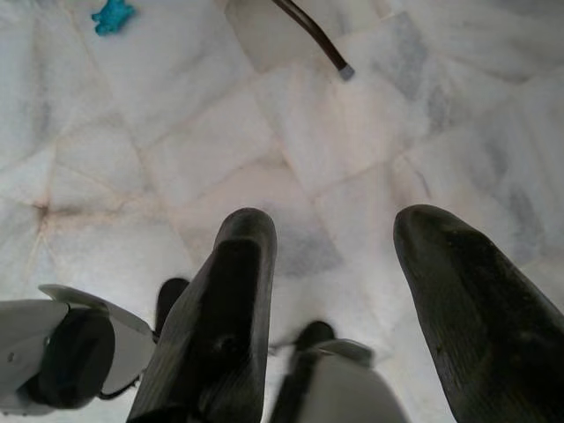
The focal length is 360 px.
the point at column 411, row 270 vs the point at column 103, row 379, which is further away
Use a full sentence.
Between the point at column 411, row 270 and the point at column 103, row 379, the greater distance from the camera belongs to the point at column 103, row 379.
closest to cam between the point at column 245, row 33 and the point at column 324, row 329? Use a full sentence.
Looking at the point at column 245, row 33 and the point at column 324, row 329, what sits nearer the lens is the point at column 324, row 329.
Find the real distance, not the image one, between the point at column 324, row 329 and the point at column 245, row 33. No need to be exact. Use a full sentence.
The vector from the point at column 324, row 329 to the point at column 245, row 33 has a length of 60 cm.
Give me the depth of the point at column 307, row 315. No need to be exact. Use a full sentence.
In camera coordinates, the point at column 307, row 315 has a depth of 64 cm.
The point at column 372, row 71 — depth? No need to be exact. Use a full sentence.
Looking through the camera, the point at column 372, row 71 is about 71 cm away.
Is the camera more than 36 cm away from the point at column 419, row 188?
yep
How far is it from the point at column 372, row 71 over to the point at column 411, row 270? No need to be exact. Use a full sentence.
Going straight from the point at column 372, row 71 to the point at column 411, row 270 covers 70 cm.
